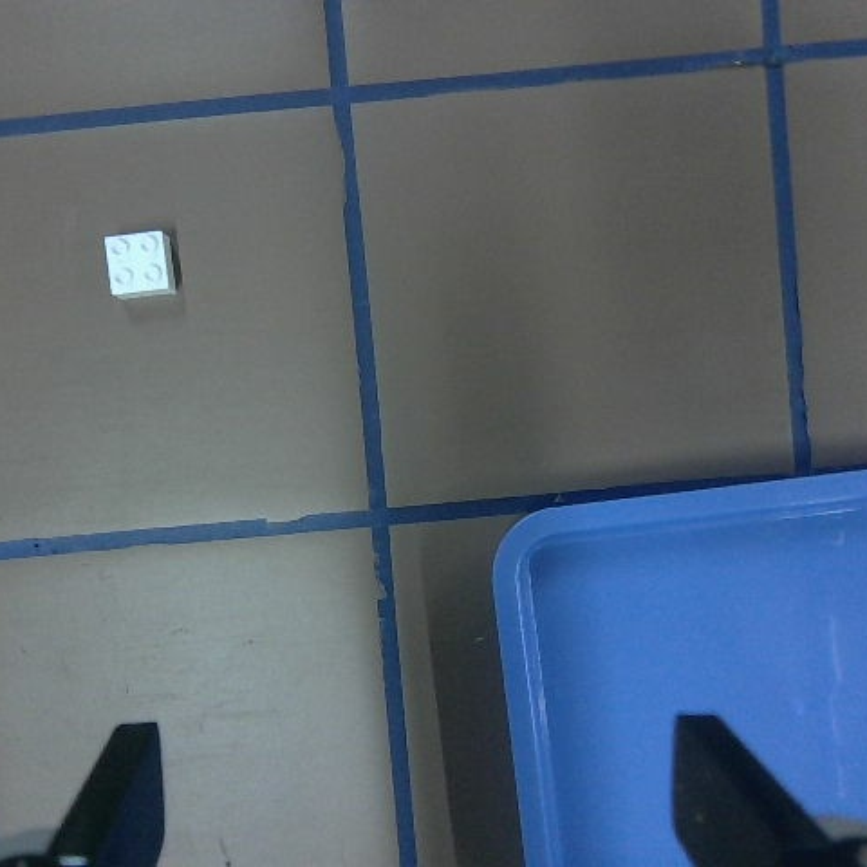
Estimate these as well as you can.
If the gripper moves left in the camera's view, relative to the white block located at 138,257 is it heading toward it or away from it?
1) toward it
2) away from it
1
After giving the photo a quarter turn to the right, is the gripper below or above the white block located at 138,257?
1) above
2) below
2
